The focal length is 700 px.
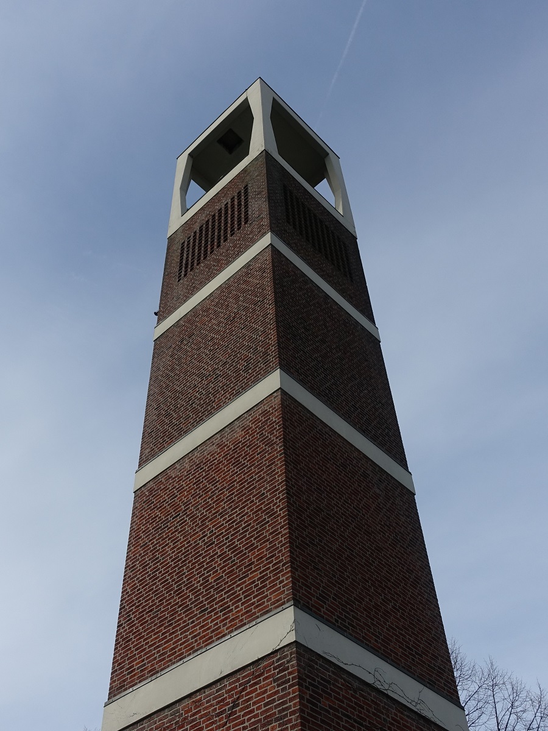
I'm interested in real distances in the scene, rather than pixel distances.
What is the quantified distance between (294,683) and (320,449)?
3704 mm

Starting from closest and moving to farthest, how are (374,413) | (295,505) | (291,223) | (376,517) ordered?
1. (295,505)
2. (376,517)
3. (374,413)
4. (291,223)

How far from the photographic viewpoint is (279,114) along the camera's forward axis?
18.8 metres

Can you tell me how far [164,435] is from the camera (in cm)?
1174

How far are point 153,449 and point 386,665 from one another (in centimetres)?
531

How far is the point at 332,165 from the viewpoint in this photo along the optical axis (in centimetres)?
1922

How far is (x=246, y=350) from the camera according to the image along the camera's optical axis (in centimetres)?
1127

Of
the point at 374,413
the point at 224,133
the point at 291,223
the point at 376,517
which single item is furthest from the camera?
the point at 224,133

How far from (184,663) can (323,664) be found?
1.77 m

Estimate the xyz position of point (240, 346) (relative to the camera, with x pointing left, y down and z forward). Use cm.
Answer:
(55, -30, 1149)

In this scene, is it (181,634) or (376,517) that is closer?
(181,634)

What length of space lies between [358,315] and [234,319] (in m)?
3.20

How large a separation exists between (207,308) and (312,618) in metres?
7.04

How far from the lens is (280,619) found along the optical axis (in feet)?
24.5

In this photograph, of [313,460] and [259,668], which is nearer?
[259,668]

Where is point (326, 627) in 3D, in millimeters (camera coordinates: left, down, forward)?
(-574, 2890, 7727)

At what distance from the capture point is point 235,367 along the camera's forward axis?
36.8 ft

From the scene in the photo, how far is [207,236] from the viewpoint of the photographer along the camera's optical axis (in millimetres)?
15406

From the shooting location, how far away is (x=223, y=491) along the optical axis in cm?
960

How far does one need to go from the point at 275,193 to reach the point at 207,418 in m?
5.74

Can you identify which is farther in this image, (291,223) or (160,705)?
(291,223)

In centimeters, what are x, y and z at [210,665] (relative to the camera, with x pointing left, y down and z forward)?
(70, 335, 783)

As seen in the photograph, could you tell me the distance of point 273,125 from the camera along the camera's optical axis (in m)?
19.0
